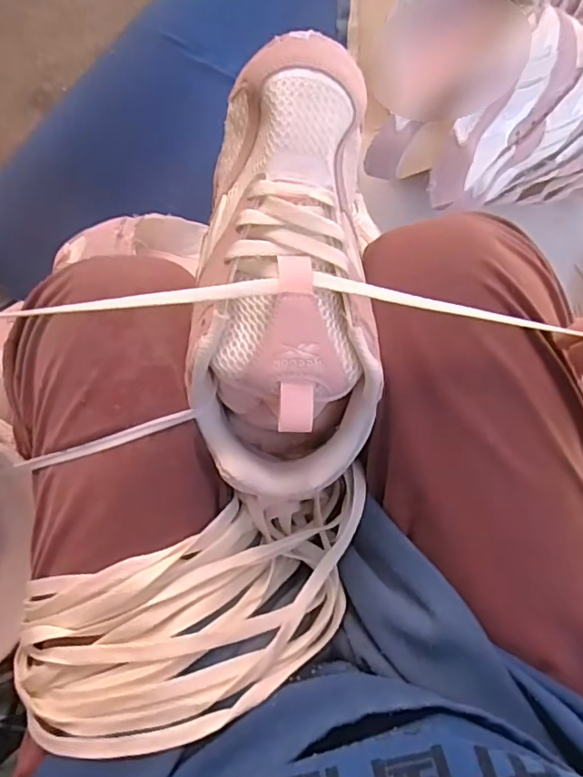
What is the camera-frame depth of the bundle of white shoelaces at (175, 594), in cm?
29.8
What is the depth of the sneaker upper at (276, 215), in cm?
29.4
